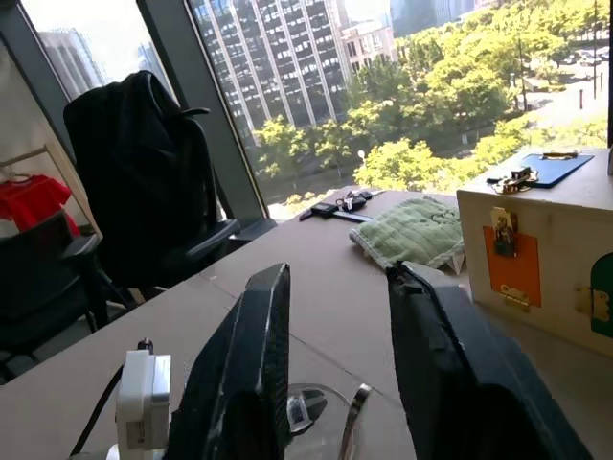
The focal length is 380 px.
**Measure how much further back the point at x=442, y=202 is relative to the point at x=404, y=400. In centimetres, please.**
46.4 centimetres

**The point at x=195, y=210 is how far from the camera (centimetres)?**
96.5 centimetres

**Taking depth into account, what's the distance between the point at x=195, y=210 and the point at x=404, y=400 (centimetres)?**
93.3 centimetres

